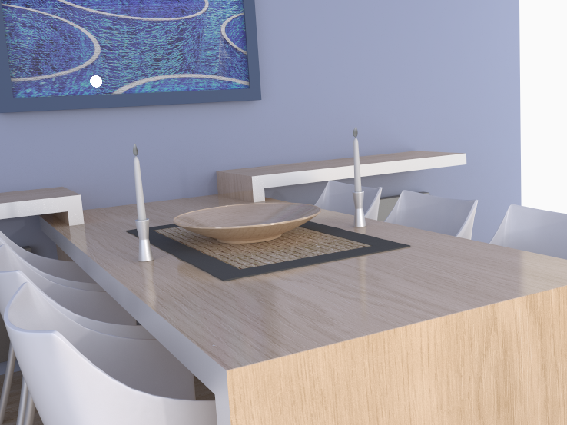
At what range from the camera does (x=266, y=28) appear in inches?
143

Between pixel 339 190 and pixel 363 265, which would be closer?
pixel 363 265

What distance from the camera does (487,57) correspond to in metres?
4.31

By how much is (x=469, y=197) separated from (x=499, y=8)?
1231mm

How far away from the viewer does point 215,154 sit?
3.57 metres

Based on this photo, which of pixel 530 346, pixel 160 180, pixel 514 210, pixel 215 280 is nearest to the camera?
pixel 530 346

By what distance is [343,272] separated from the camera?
5.73ft

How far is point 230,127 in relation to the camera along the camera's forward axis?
359 cm

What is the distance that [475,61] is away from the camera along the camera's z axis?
4277mm

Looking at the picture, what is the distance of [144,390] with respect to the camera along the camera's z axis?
67.3 inches

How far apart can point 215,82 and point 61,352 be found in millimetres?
2442

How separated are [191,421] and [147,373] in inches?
17.6

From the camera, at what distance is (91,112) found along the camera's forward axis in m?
3.28

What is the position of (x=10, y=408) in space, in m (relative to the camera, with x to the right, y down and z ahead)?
(-1.11, 0.80, 2.83)

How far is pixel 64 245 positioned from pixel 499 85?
3.01 meters

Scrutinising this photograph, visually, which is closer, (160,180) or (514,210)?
(514,210)

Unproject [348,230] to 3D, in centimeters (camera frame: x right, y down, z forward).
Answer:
(22, 6, 230)

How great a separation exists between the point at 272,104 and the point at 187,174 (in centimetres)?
60

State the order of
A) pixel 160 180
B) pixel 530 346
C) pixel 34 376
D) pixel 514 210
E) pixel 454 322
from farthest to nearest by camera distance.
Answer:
pixel 160 180, pixel 514 210, pixel 530 346, pixel 454 322, pixel 34 376

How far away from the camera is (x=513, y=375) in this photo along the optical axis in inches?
56.8

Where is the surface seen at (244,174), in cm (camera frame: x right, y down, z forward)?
(-19, -19, 331)

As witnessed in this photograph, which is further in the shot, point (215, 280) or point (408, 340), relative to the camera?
point (215, 280)

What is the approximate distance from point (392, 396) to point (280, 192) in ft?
8.25
